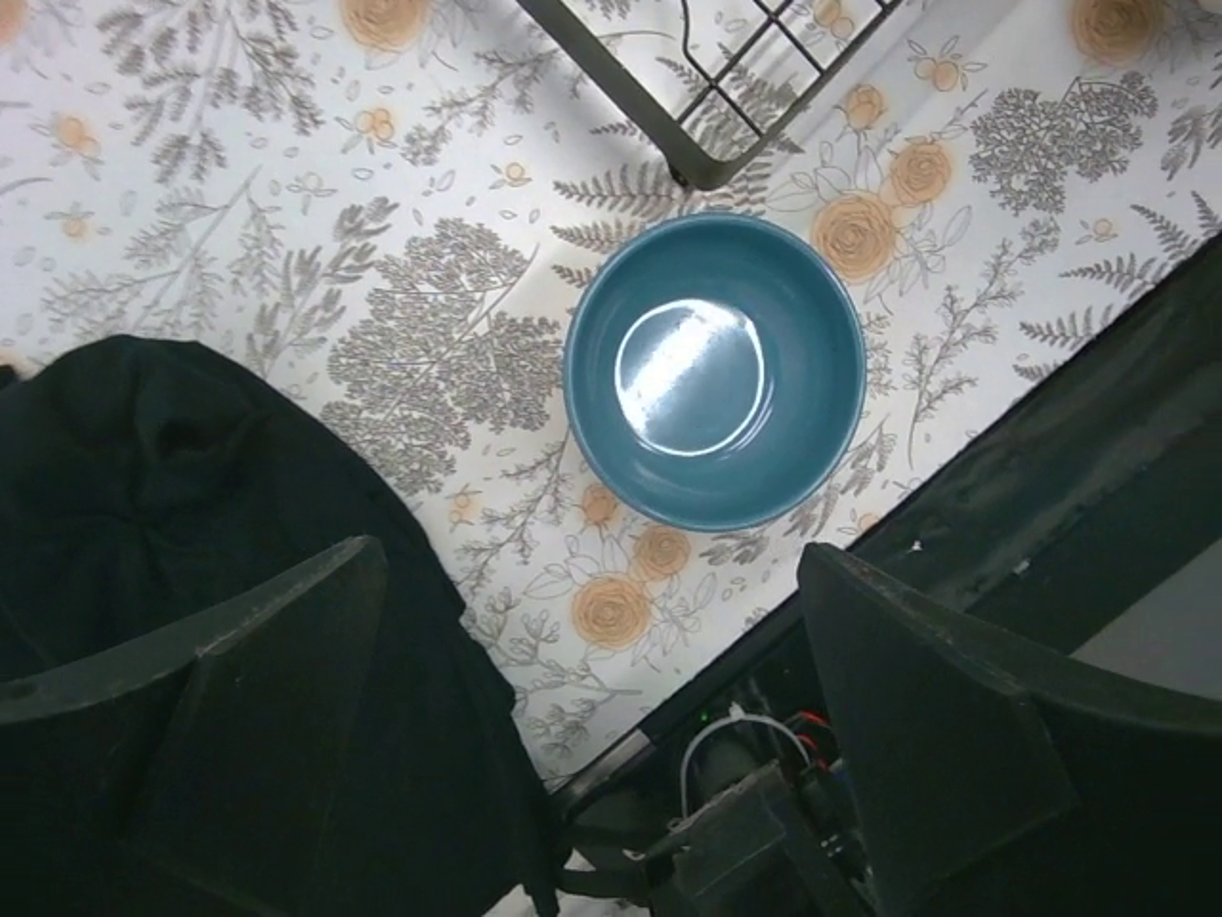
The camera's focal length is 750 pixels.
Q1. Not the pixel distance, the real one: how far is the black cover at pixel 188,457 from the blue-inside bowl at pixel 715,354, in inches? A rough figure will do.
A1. around 9 in

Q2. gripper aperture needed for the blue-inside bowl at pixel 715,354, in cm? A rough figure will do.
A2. around 11 cm

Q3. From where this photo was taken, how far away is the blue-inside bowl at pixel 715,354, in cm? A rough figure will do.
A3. around 31 cm

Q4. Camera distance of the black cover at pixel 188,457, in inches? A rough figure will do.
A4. around 12 in

